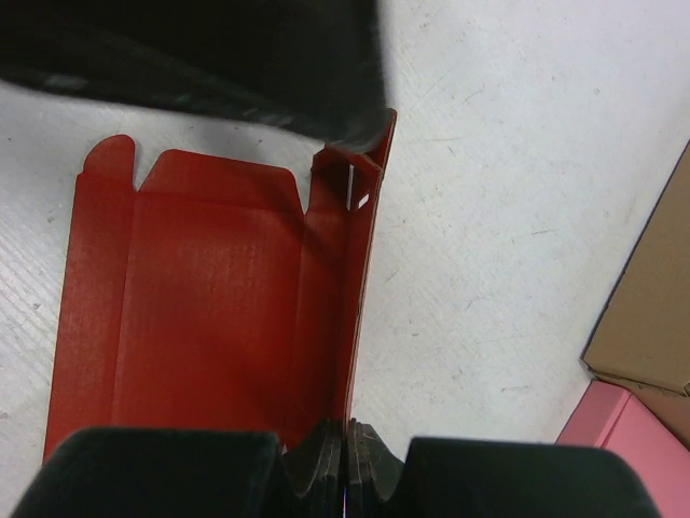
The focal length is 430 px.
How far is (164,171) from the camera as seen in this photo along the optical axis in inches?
7.46

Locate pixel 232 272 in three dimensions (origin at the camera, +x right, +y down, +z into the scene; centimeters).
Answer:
(-5.2, 0.7, 20.0)

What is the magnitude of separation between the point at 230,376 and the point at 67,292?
0.257 ft

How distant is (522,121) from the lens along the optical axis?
25.4 cm

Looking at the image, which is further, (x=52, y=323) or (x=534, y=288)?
(x=534, y=288)

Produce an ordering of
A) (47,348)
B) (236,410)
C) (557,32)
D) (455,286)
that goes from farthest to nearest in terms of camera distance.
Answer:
(557,32) > (455,286) > (236,410) > (47,348)

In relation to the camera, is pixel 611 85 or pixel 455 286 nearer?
pixel 455 286

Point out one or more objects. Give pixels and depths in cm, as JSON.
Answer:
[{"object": "paper box", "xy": [194, 303], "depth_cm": 19.4}]

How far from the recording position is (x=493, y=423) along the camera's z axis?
0.799 feet

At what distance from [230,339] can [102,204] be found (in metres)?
0.08

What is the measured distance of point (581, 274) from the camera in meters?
0.27

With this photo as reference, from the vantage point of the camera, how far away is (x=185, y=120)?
19.1cm

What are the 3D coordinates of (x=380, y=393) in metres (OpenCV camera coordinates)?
(0.019, 0.071, 0.221)

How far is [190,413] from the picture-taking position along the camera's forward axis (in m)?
0.20

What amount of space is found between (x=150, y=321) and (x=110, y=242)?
0.04 meters

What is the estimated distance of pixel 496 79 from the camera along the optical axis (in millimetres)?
248

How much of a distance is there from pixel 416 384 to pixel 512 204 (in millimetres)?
119

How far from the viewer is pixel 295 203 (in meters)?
0.21
